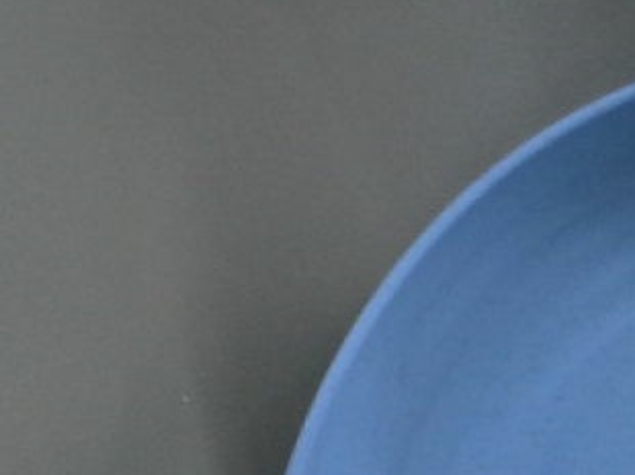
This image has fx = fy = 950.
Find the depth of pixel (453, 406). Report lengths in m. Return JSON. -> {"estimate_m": 0.175}
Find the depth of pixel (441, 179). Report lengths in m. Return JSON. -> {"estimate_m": 0.193}
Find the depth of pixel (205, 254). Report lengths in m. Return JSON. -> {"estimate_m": 0.185}
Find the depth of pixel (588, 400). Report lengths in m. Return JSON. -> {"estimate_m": 0.185}
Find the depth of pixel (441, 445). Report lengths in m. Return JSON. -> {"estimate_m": 0.175}
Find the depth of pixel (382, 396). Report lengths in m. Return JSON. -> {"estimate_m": 0.166}
